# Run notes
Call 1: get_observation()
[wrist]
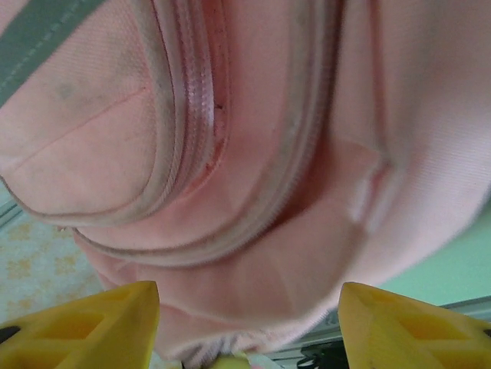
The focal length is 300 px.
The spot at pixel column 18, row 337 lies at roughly 2.4in from the camera.
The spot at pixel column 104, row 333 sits 2.4in from the camera.
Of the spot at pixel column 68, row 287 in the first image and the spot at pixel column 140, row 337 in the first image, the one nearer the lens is the spot at pixel column 140, row 337 in the first image.
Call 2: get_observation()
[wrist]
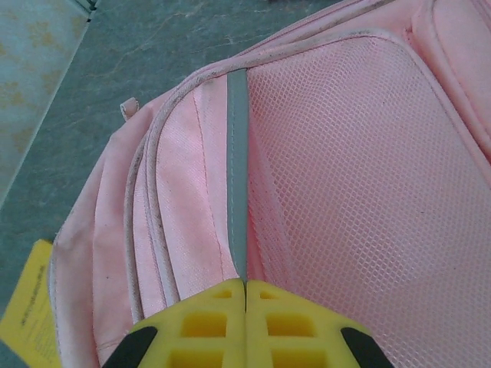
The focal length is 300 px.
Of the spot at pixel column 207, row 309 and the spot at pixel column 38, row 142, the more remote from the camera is the spot at pixel column 38, row 142.
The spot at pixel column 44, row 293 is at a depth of 16.4in.
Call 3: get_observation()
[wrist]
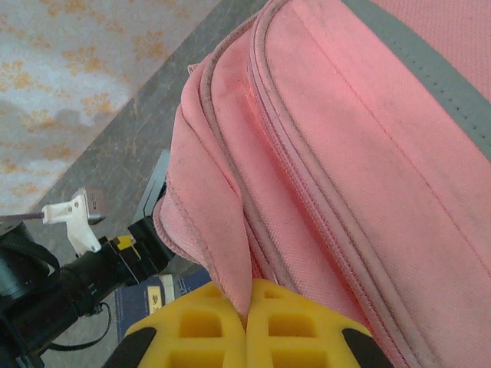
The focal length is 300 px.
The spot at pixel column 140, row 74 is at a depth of 19.1in.
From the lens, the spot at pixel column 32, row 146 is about 20.7in away.
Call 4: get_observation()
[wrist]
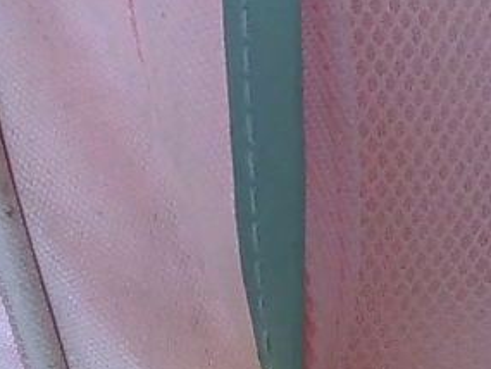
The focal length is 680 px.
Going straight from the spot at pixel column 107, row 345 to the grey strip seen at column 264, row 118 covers 2.6in.
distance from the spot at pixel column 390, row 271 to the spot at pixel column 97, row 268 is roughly 2.2in
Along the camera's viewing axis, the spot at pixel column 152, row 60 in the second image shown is 19.0in out.
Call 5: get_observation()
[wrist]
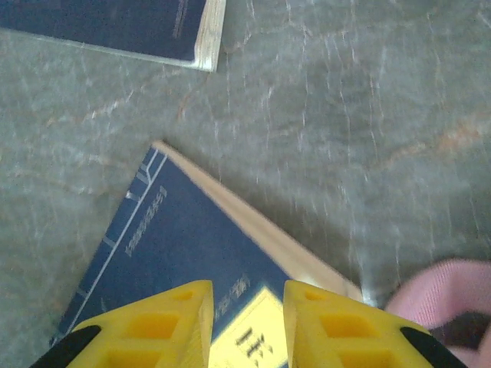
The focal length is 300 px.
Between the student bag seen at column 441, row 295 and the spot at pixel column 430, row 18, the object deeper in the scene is the student bag seen at column 441, row 295.
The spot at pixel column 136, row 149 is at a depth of 6.4in.
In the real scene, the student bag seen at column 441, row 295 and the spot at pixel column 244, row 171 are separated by 4.2in, point to point.
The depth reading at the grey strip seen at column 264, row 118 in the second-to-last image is 3.1in.
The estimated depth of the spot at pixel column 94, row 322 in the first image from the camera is 2.8in.
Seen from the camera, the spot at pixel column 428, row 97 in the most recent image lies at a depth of 4.7in.
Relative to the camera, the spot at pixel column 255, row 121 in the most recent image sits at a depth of 5.6in.
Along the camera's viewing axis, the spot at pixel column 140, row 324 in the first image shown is 3.1in out.
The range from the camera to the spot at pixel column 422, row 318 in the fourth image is 3.9in.
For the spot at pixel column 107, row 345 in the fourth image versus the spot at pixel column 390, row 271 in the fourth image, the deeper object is the spot at pixel column 107, row 345 in the fourth image.
